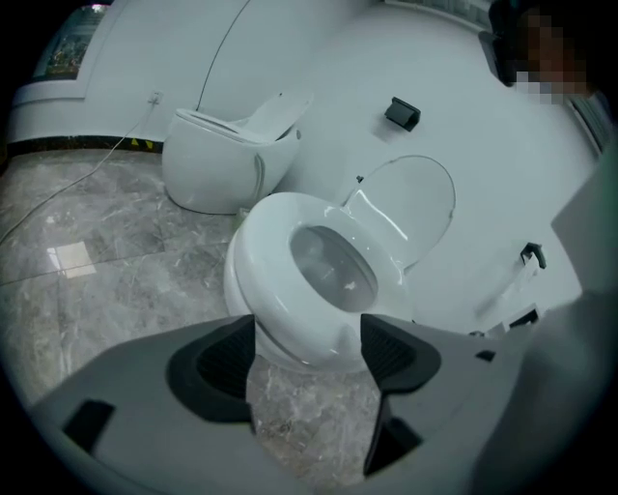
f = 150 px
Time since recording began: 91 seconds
**How far does the raised lid near [409, 203] lie from the point of view of this shot? No need to be exact. Say it as you would aloud.**
Eighteen inches

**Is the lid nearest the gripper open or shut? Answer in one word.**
Open

**Is the spot at pixel [209, 231] or is the spot at pixel [191, 292] the farther one from the camera?**
The spot at pixel [209, 231]

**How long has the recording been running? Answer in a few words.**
91 seconds

**Find the depth of the spot at pixel [416, 202]. No need to be exact. Say it as you would aloud.**
Seventeen inches

**closest to cam between the spot at pixel [191, 252] and the spot at pixel [335, 200]?**
The spot at pixel [191, 252]

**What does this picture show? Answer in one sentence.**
A wide-angle view past a gripper shows two white toilets with their lids up, standing on a shiny tiled floor near pale walls.

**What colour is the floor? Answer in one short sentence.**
The floor is grey.

